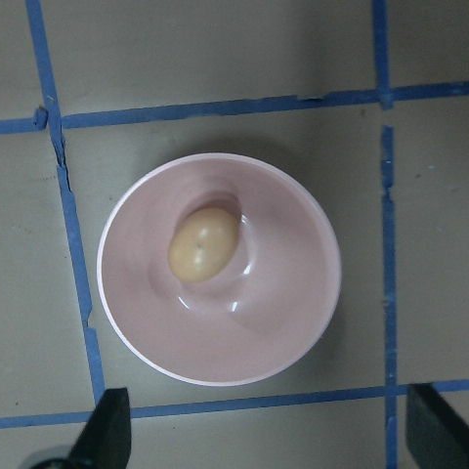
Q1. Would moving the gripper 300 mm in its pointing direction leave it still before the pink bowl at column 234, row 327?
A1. No.

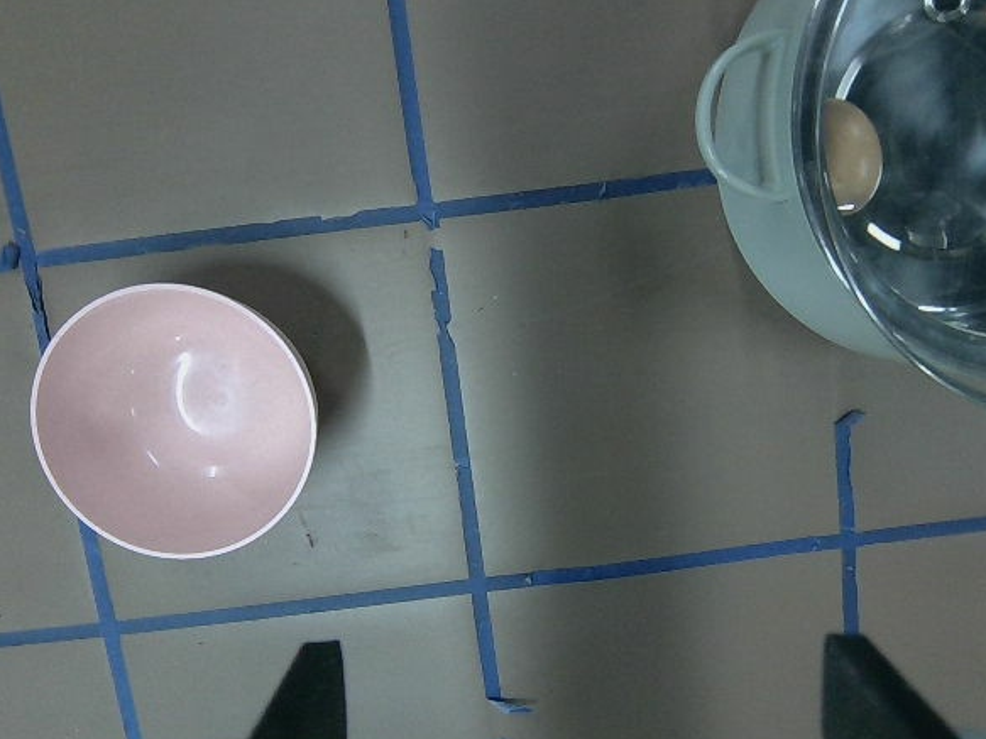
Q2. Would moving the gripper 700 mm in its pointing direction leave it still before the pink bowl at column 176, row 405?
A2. No.

